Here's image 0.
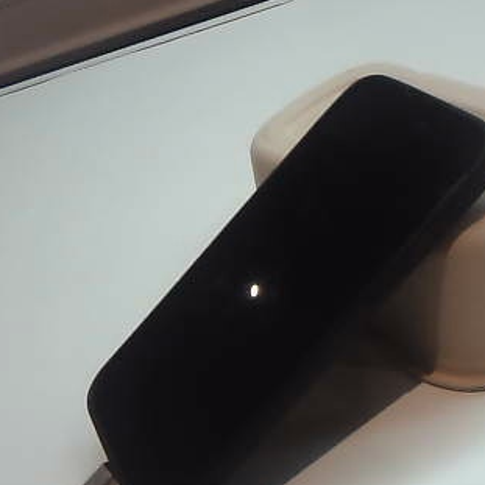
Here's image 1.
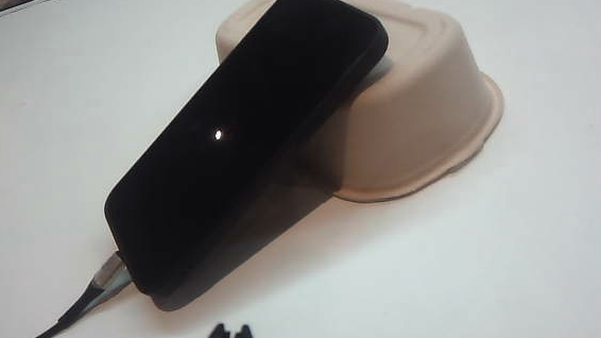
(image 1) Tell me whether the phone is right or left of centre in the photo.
left
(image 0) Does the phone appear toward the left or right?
right
